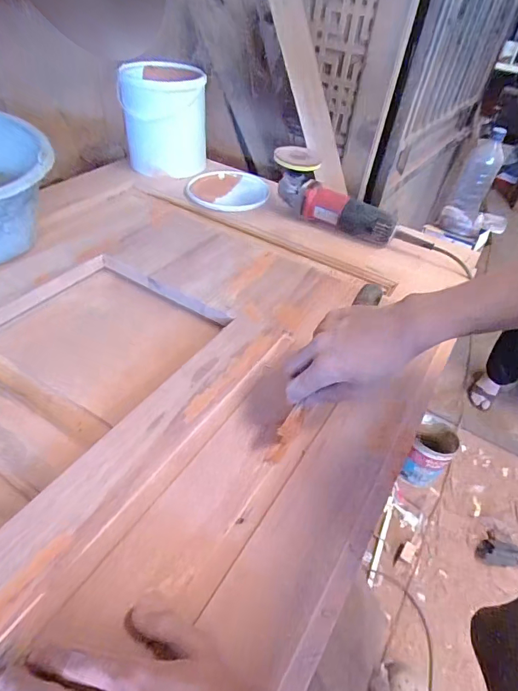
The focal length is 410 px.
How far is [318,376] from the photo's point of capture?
1.235 feet

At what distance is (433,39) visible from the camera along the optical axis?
122.6 cm

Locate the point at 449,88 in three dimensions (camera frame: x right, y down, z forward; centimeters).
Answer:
(74.3, -100.4, 159.5)

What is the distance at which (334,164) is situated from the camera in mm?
1319

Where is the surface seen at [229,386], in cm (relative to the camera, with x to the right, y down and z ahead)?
(-3.4, 4.8, 47.7)

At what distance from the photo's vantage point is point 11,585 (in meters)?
0.322

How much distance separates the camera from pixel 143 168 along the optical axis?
3.136ft

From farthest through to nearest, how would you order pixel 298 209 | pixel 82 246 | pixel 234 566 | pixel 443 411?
pixel 443 411
pixel 298 209
pixel 82 246
pixel 234 566

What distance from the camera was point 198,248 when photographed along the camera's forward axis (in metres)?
0.668

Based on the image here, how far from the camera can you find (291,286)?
0.618 meters

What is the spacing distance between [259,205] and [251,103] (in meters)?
0.510

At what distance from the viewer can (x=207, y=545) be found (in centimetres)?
35.5

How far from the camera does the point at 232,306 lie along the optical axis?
0.580 metres

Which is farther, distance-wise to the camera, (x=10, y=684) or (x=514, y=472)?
(x=514, y=472)

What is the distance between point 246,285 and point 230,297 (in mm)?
34

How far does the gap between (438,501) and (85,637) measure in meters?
1.419

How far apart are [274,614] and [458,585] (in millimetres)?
1226

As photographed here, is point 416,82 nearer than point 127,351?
No

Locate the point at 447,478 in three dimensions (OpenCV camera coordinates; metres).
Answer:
(0.698, 0.491, 1.511)

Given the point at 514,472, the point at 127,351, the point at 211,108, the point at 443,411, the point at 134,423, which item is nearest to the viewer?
the point at 134,423

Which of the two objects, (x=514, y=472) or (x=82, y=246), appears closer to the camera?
(x=82, y=246)

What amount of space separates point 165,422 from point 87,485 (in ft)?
0.316

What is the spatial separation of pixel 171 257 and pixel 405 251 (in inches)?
17.05
